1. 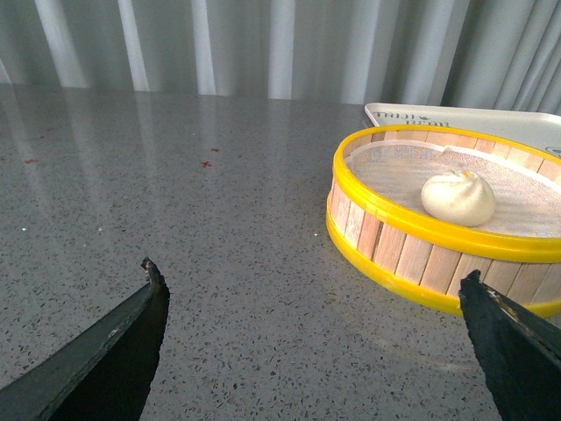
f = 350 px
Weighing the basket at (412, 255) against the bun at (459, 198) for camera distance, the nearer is the basket.
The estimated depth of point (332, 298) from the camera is 10 inches.
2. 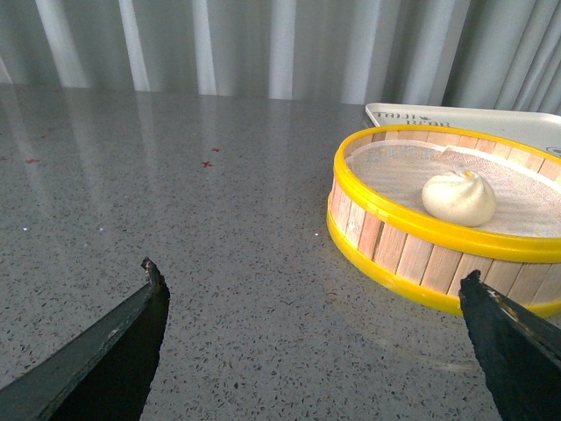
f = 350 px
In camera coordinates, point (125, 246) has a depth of 11 inches.
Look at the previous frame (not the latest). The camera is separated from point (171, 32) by 27 inches.
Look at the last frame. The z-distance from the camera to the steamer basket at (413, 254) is 9 inches.
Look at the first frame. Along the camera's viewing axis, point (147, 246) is 11 inches out.
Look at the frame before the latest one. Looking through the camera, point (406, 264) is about 10 inches away.
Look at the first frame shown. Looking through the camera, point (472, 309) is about 4 inches away.
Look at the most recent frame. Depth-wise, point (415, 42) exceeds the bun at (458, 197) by 16 inches.
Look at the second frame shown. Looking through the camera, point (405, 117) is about 26 inches away.
